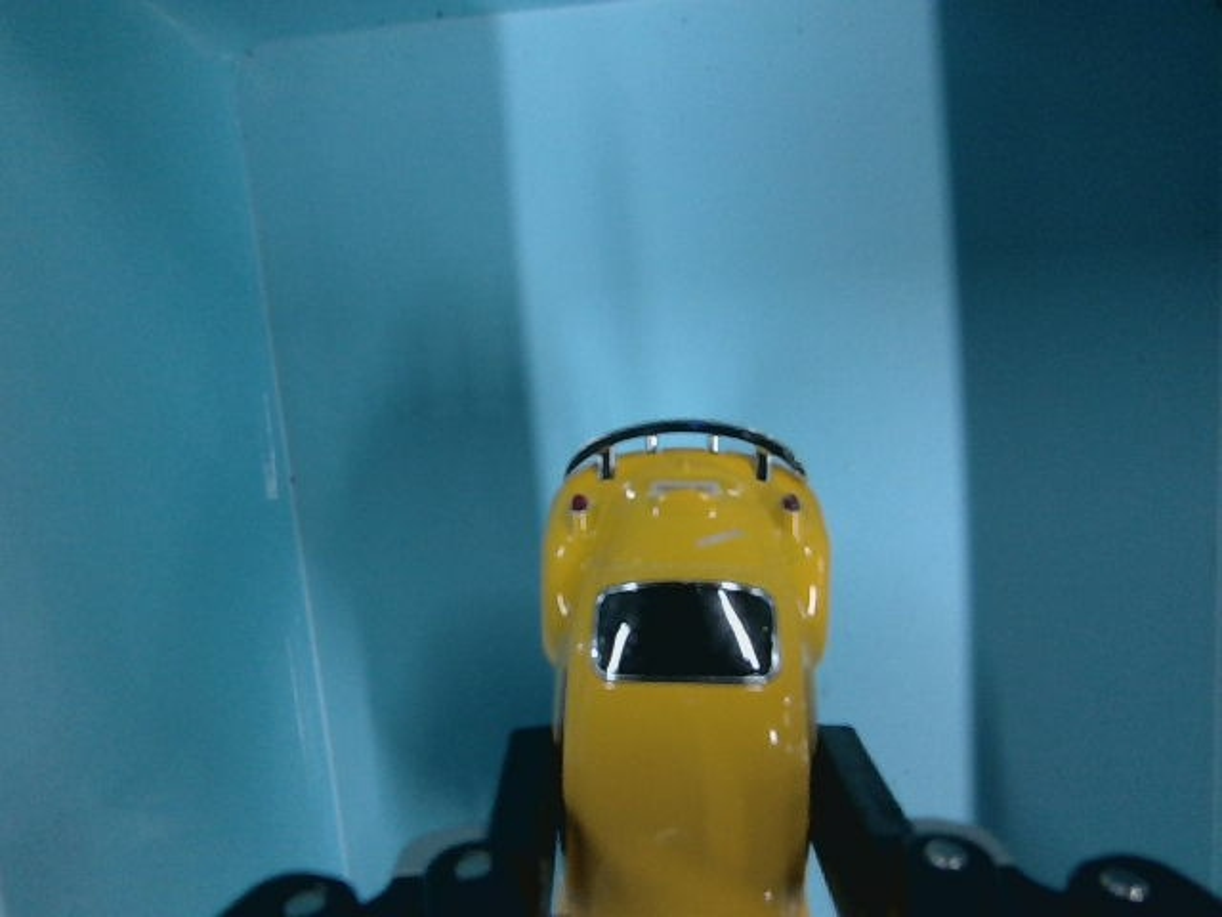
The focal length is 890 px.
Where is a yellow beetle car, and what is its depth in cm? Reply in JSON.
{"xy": [684, 549], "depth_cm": 13.9}
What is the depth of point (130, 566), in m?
0.16
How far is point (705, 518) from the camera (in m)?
0.14
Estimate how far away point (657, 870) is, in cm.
13.3
